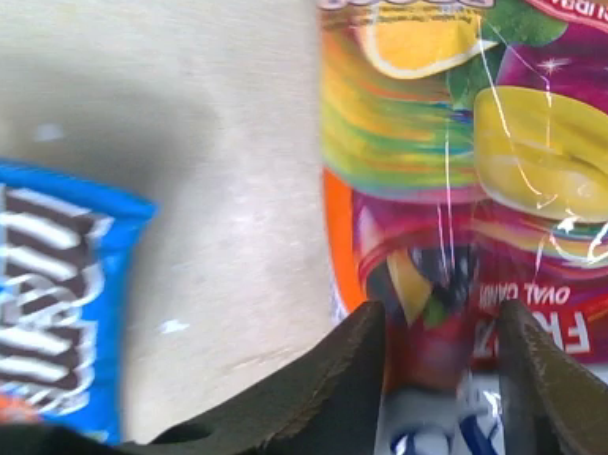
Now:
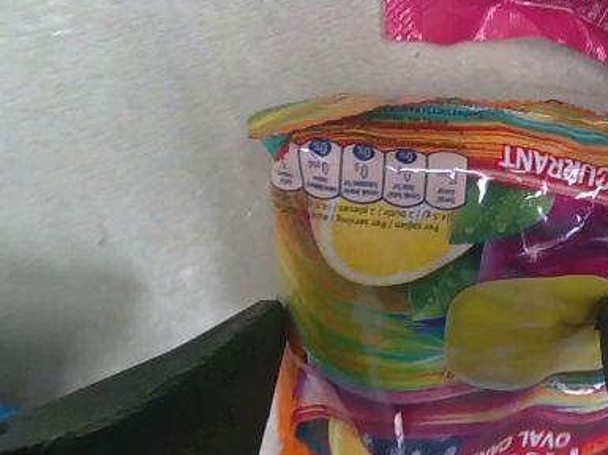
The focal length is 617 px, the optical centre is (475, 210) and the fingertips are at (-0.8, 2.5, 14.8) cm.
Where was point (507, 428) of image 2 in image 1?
[517, 267]
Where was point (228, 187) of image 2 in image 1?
[291, 32]
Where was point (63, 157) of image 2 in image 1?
out of view
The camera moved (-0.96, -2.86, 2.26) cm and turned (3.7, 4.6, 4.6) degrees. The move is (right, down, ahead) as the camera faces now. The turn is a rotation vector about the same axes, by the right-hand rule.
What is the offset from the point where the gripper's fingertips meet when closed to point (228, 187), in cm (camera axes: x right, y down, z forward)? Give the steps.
In image 1: (291, 32)
Lens distortion: small
With the camera's turn undone = (291, 32) rotated by (-3.7, -4.6, -4.6) degrees = (227, 87)
Shift in y = 87 - 187 = -100 px
Pixels from centre = 87 - 210 = -123 px
Depth = (focal length * move down - pixels from centre * move ahead) / shift = (617 * (-2.86) - (-123) * 2.26) / (-100) = (-1764.62 - (-277.98)) / (-100) = -1486.64 / (-100) = 14.9 cm
Right of the camera = (x - centre x) * depth / focal length = (228 - 475) * 14.9 / 617 = -6.0 cm
Down from the camera = (y - centre y) * depth / focal length = (187 - 210) * 14.9 / 617 = -0.6 cm
From the fingertips = (right, down, depth) - fingertips = (-6.0, -0.6, 14.9) - (-0.8, 2.5, 14.8) = (-5.2, -3.1, 0.1) cm
Between the fingers? no
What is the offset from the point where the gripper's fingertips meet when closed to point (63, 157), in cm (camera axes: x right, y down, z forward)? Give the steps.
In image 1: out of view, so can't triangulate
Depth ≈ 13.8 cm
Right of the camera = (x - centre x) * depth / focal length = (63 - 475) * 13.8 / 617 = -9.2 cm
Down from the camera = (y - centre y) * depth / focal length = (157 - 210) * 13.8 / 617 = -1.2 cm
From the fingertips = (right, down, depth) - fingertips = (-9.2, -1.2, 13.8) - (-0.8, 2.5, 14.8) = (-8.4, -3.7, -1.0) cm
Between the fingers? no
